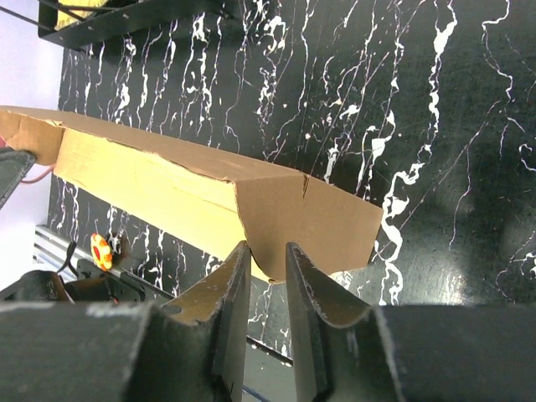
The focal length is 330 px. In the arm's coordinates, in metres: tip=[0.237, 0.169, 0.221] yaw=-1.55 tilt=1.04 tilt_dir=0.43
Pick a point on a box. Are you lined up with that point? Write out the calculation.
Box: pixel (254, 193)
Where the gripper would land if lowered vertically: (388, 231)
Gap right in the picture ≈ -0.001 m
Gap up in the picture ≈ 0.024 m
Picture right, in the arm's axes = (cos(yaw), sin(yaw)) = (cos(-1.55), sin(-1.55)) = (0.021, -1.000)
Picture up, in the arm's axes = (-sin(yaw), cos(yaw)) = (1.000, 0.021)
Move = gap right * picture right + gap up * picture up = -0.001 * (0.021, -1.000) + 0.024 * (1.000, 0.021) = (0.024, 0.002) m
Goal = tip + move = (0.237, 0.169) + (0.024, 0.002) = (0.261, 0.171) m
Length of the move = sqrt(0.024^2 + 0.002^2) = 0.024 m
Lined up (within 0.02 m)? 0.024 >= 0.02, so no
